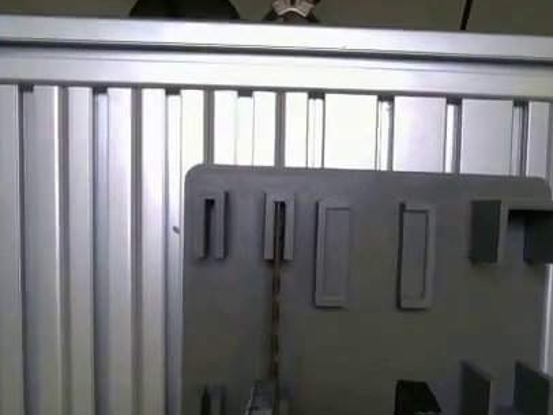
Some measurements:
how much further back is the surface at 441,0 compared to the ram located at 274,314
A rough figure will do.
=> ~80 cm.
what depth is the surface at 215,403 at
A rough figure will do.
=> ~29 cm.
Give the depth of the surface at 552,3 relative to the camera. A rough figure will do.
=> ~111 cm.
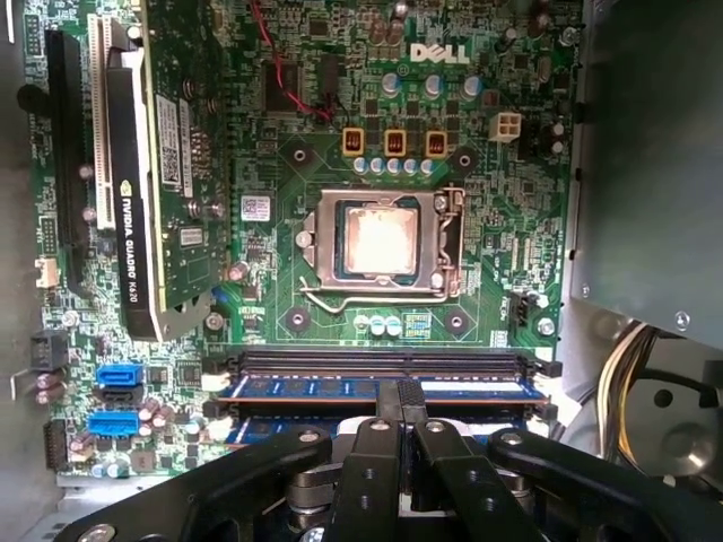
how much further back is the surface at 513,47 compared to the surface at 279,454
A rough figure will do.
=> ~9 cm.
what depth is the surface at 337,367 at
A rough figure will do.
=> ~21 cm.
Give the depth of the green motherboard located at 281,168 relative to the camera. A rough figure will do.
=> ~20 cm.
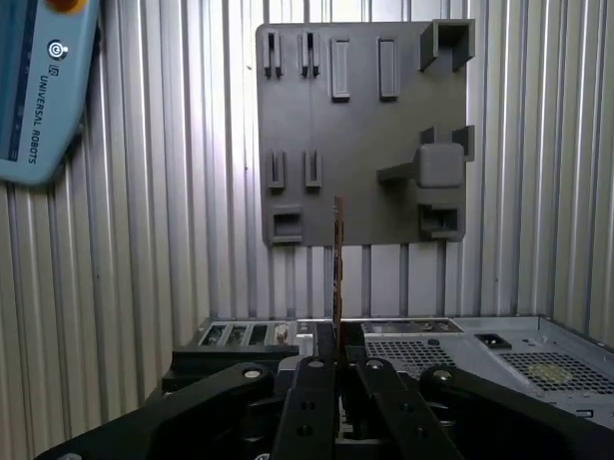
what depth is the surface at 280,65 at
A rough figure will do.
=> ~37 cm.
Give the depth of the surface at 74,427 relative to the camera. A rough figure will do.
=> ~41 cm.
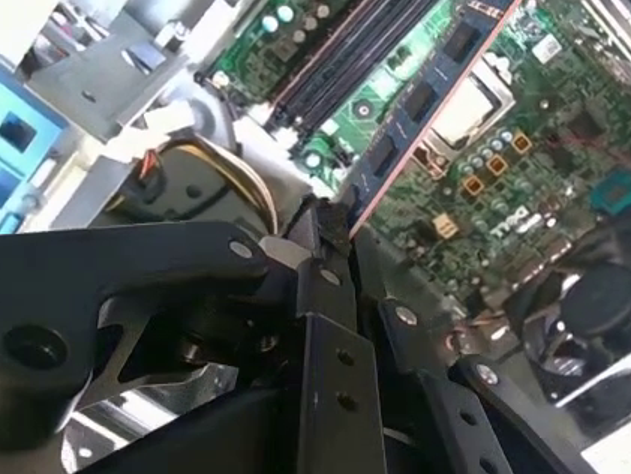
what depth is the ram located at 432,90 at
A rough figure will do.
=> ~15 cm.
Give the depth of the surface at 487,99 relative to the camera. A rough figure will do.
=> ~35 cm.
